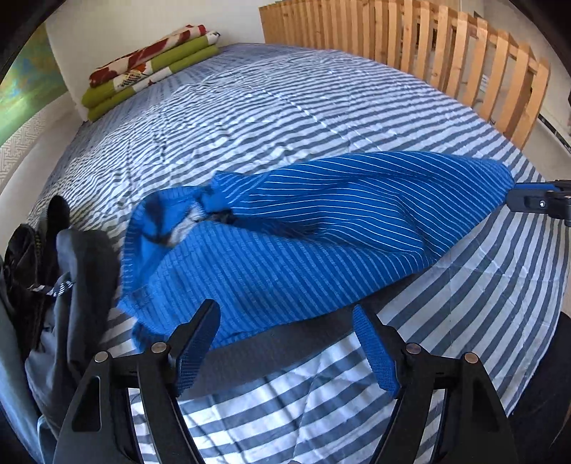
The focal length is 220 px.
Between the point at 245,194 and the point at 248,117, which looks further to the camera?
the point at 248,117

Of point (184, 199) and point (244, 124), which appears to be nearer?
point (184, 199)

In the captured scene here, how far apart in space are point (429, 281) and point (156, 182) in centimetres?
35.2

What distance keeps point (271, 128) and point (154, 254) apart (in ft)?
0.77

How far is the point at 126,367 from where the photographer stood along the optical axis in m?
0.06

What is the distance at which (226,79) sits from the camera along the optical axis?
0.48 m

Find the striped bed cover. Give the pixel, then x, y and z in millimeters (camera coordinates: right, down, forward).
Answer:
[286, 118], at (-2, -196, 305)

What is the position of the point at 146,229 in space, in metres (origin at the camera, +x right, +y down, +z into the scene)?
(-0.154, -0.015, 0.204)

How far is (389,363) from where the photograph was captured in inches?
2.54

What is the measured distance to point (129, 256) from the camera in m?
0.19

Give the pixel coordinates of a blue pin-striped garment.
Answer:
[321, 243]

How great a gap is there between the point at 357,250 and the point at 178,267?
0.435 feet

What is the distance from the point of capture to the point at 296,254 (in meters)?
0.14

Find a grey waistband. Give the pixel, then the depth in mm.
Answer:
[271,343], 156 mm

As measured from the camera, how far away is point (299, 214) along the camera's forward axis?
0.597 ft

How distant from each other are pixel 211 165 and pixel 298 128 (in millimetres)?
133

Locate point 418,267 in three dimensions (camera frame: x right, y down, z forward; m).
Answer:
(0.098, 0.018, 0.144)

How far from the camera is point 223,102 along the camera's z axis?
0.38 meters

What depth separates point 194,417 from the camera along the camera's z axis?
12.8cm
